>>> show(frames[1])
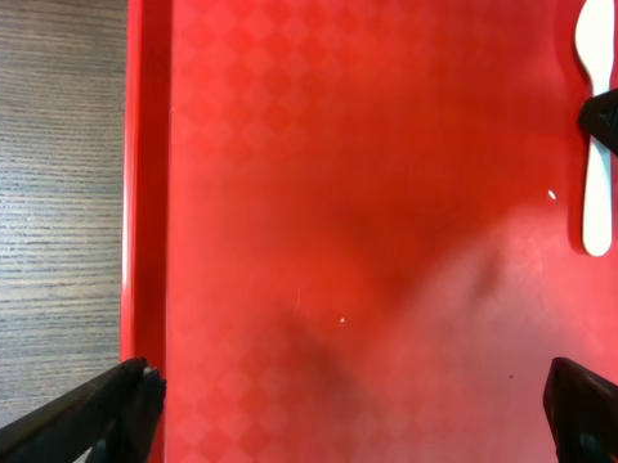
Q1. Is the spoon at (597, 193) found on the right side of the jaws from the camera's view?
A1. Yes.

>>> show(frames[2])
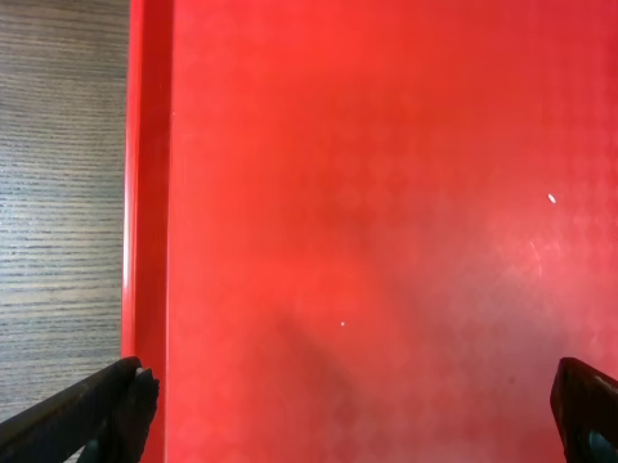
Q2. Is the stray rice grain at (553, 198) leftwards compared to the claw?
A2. No.

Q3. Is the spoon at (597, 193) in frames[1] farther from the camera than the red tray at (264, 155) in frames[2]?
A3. Yes.

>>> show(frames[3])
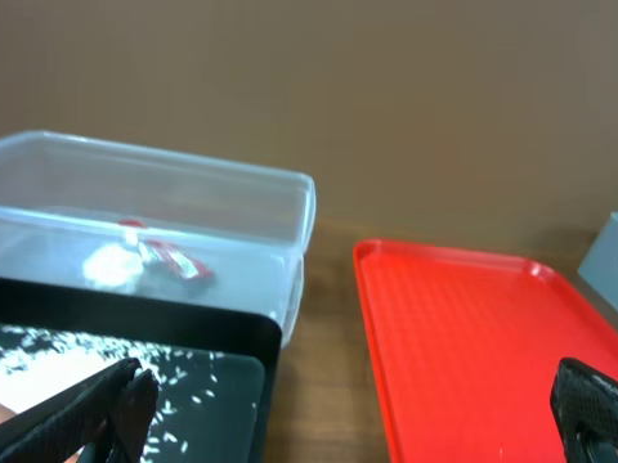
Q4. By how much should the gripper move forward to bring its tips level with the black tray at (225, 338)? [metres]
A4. 0.201

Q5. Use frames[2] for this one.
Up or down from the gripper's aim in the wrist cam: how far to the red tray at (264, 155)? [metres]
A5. up by 0.019

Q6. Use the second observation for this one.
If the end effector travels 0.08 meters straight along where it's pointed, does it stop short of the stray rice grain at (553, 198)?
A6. Yes.

